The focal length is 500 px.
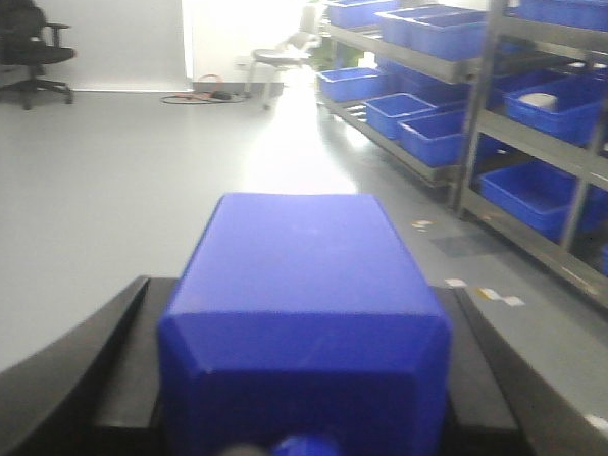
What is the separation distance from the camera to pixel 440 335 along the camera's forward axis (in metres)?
0.075

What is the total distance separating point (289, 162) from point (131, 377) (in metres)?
3.149

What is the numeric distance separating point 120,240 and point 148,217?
0.803 feet

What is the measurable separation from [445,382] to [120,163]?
10.314 ft

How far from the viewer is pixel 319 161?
10.587 ft

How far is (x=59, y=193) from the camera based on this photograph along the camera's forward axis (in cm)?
253.8

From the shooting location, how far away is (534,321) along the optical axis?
179.8cm

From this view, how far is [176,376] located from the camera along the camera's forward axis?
7.1 centimetres

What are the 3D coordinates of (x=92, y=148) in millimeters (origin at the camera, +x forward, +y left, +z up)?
(3202, 1362, 512)

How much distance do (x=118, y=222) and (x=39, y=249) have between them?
36.7 centimetres

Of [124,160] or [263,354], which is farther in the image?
[124,160]

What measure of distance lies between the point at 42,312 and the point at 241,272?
1.797m

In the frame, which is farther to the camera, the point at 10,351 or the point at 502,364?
the point at 10,351

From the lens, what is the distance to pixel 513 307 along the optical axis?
183.7 centimetres

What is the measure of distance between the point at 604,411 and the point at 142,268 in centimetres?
159.3

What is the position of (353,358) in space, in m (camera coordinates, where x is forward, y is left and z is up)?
(0.072, -0.007, -0.018)

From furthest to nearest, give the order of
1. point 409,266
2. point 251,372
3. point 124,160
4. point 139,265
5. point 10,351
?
point 124,160 → point 139,265 → point 10,351 → point 409,266 → point 251,372

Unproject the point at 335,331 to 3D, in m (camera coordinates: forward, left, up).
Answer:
(0.075, -0.005, -0.015)

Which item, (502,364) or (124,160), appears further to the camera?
(124,160)

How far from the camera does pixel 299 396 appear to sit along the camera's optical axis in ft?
0.236

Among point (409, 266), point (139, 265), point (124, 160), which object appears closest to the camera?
point (409, 266)

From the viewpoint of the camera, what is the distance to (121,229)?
2235 millimetres

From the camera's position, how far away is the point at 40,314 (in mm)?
1639
